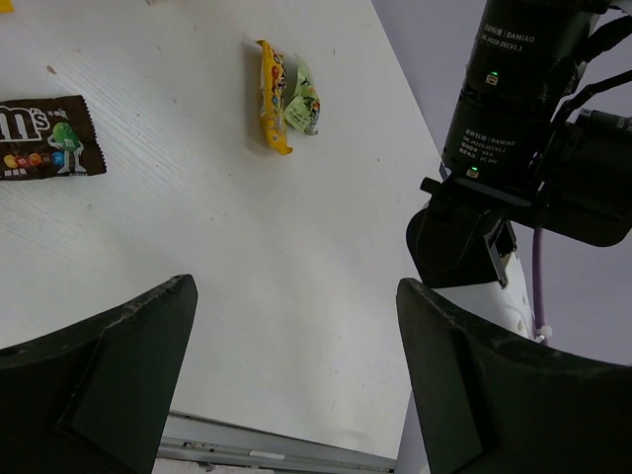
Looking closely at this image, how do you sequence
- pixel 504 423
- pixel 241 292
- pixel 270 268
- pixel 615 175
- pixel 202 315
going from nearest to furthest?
pixel 504 423
pixel 615 175
pixel 202 315
pixel 241 292
pixel 270 268

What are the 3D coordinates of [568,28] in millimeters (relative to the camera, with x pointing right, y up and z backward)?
(128, 105, -189)

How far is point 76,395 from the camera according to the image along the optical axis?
7.6 cm

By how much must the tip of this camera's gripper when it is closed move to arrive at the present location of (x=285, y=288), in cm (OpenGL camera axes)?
(-2.4, -4.6, -36.1)

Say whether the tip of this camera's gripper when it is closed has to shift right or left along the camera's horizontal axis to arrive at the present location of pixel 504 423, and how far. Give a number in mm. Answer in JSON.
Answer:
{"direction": "right", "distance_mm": 40}

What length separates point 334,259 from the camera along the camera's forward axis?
601mm

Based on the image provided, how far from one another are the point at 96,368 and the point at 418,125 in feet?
2.84

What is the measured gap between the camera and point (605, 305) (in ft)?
2.62

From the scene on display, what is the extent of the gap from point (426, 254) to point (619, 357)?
29.12 inches

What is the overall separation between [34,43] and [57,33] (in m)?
0.02

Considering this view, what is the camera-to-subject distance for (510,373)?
0.07m

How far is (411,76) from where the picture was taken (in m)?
0.80

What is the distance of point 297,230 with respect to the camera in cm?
52.7

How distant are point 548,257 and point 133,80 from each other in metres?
0.93

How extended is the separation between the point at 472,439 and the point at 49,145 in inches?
12.13

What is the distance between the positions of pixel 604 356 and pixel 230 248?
782mm

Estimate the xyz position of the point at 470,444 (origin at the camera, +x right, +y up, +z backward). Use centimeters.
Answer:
(3.4, -4.3, -8.1)

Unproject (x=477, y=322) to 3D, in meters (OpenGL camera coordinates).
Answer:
(0.043, -0.021, -0.097)

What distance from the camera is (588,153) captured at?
212 millimetres

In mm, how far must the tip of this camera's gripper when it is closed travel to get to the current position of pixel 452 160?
161

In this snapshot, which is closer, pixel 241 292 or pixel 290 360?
pixel 241 292

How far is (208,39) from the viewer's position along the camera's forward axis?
0.40 meters

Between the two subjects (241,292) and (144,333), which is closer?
(144,333)

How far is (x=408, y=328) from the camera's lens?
132 mm

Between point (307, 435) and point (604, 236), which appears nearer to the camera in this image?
point (604, 236)

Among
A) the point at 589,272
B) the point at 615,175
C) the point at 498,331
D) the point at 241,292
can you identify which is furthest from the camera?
the point at 589,272

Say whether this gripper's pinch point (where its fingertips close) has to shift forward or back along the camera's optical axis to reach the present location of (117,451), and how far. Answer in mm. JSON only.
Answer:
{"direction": "back", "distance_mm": 58}
